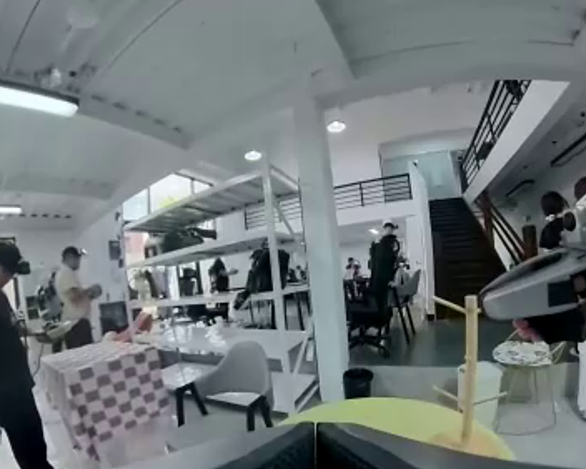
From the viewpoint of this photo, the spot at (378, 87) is two hundred four centimetres away.
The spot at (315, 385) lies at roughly one hundred ninety-two centimetres from the camera.
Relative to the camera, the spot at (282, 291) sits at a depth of one hundred sixty-three centimetres.
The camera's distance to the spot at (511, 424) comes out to ninety-seven centimetres.
